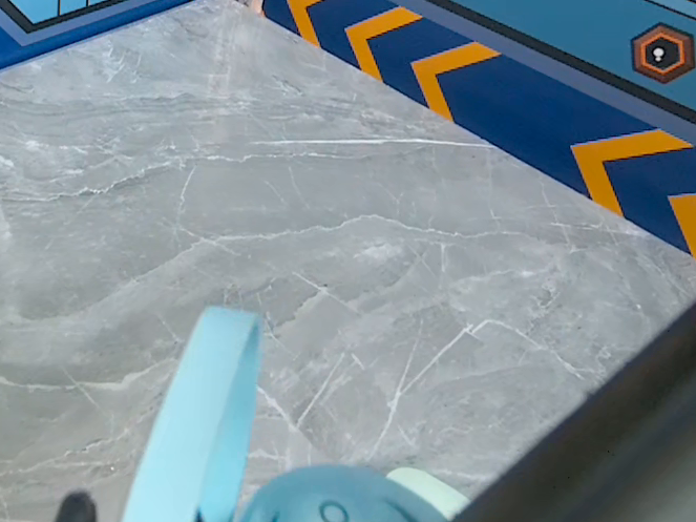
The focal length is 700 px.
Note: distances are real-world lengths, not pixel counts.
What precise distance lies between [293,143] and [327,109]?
0.07 metres

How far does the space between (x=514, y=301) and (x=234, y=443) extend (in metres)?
0.46

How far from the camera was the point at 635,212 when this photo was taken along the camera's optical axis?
2.437 ft

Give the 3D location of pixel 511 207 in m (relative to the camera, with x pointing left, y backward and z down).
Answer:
(-0.124, -0.641, -0.046)

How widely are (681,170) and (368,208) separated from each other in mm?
287

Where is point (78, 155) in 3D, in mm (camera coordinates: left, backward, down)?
(207, -516, -73)

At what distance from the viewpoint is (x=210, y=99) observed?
24.59 inches

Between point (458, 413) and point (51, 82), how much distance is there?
0.40 m

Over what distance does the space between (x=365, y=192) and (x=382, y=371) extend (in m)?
0.16

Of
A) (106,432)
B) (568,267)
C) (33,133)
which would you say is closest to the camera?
(106,432)

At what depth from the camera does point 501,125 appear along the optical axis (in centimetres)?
76.7

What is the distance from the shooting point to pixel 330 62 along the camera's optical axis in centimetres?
73.1

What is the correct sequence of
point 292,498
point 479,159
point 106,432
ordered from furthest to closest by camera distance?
point 479,159, point 106,432, point 292,498

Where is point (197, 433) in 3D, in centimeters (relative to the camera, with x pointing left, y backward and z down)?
(1.9, -9.2, 2.0)

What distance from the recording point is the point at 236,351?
104 millimetres

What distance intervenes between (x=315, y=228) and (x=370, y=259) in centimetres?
4.3

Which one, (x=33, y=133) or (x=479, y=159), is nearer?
(x=33, y=133)

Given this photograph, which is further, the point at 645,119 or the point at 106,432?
the point at 645,119

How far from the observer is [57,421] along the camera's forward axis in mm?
370

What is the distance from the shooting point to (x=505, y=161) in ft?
2.26

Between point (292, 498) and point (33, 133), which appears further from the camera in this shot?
point (33, 133)

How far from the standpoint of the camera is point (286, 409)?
43.0 cm

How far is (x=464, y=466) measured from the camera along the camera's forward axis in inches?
17.68
